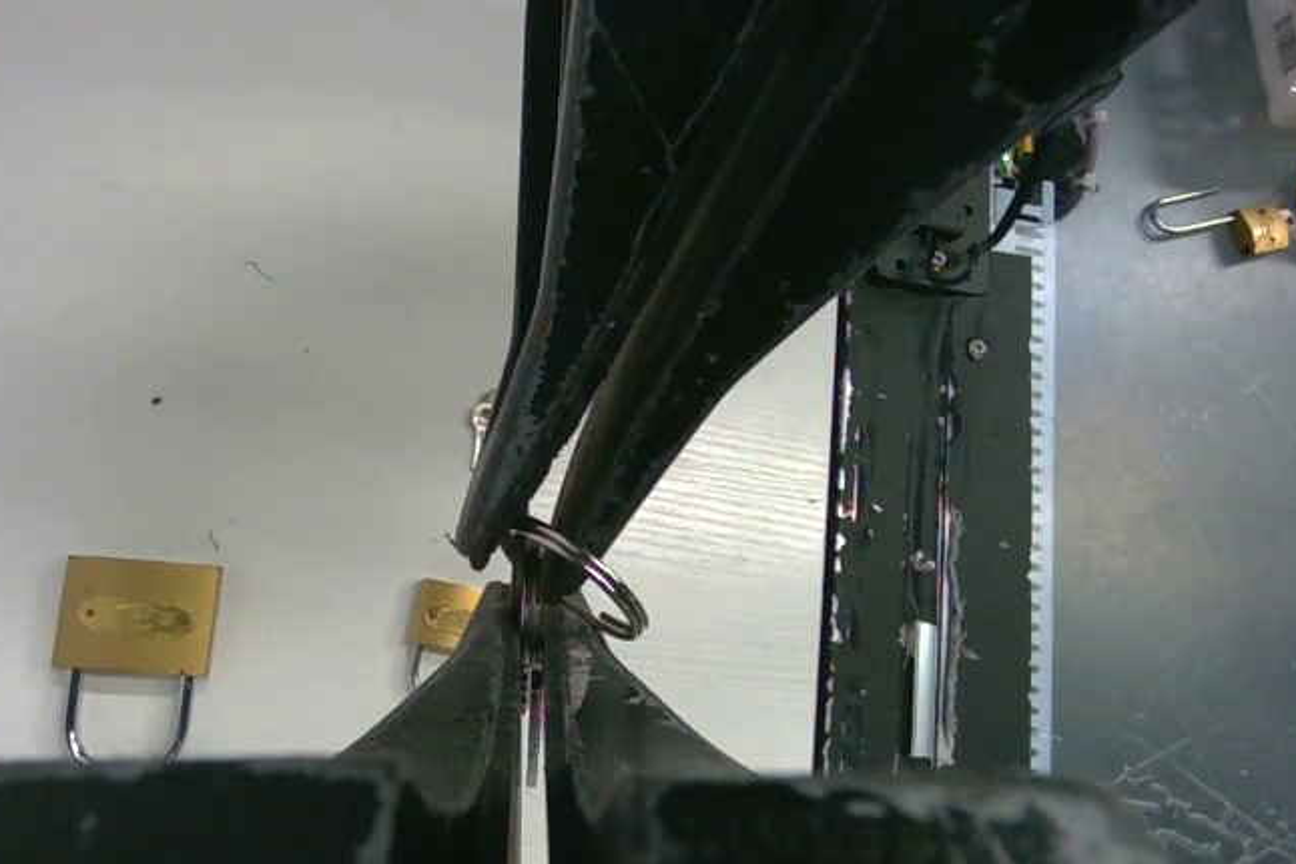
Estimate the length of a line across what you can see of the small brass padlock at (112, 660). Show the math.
Real span ≈ 6.7 cm
Edge pixels: (52, 655), (208, 670)
Span in the image = √((208 - 52)² + (670 - 655)²) = 157 px
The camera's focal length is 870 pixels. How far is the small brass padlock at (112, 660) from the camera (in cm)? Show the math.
Depth = focal length × real span / span in the image = 870 × 6.7 / 157 = 37.1 cm
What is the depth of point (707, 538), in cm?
44.9
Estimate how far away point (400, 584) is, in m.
0.421
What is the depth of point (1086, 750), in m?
0.458
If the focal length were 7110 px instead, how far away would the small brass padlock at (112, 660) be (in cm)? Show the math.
Depth = focal length × real span / span in the image = 7110 × 6.7 / 157 = 303.4 cm
